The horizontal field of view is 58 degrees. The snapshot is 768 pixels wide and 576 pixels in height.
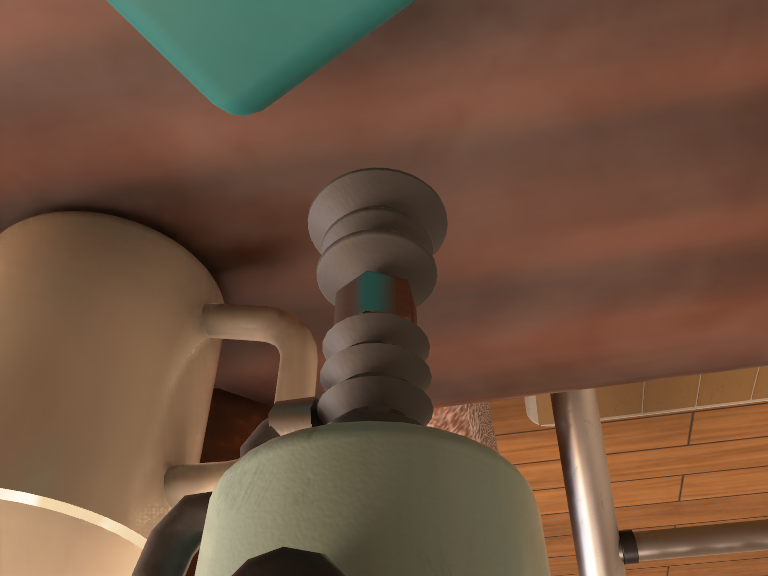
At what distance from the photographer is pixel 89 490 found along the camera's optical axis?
0.511ft

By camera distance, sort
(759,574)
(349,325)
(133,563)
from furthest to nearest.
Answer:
1. (759,574)
2. (133,563)
3. (349,325)

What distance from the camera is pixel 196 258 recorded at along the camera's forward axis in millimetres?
224

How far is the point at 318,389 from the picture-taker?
280mm

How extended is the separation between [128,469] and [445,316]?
12.2 cm

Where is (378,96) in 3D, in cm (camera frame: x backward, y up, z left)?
(-18.6, 5.1, 0.1)

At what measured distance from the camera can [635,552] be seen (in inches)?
30.60

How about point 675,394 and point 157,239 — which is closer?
point 157,239

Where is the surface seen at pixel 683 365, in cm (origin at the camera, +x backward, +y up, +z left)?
(-26.9, -3.0, -11.6)

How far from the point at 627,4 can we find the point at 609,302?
0.107 m

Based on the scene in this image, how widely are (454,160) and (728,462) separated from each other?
1764 millimetres

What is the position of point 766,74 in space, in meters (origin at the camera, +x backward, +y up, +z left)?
(-0.182, 0.056, -0.100)

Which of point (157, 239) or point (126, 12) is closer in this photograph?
point (126, 12)

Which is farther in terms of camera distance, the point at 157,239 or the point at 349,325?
the point at 157,239

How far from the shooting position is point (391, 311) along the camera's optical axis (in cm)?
10.2

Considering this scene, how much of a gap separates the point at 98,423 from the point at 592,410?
2.307 feet

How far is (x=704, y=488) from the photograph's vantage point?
1.784m

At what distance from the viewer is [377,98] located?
7.36 inches

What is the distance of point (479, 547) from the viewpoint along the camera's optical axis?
0.065m

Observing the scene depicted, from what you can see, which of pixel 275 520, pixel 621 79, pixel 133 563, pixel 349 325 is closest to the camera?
pixel 275 520

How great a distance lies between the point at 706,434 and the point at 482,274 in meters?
1.583

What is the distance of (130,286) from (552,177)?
0.414ft

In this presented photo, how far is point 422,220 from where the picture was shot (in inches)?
4.67
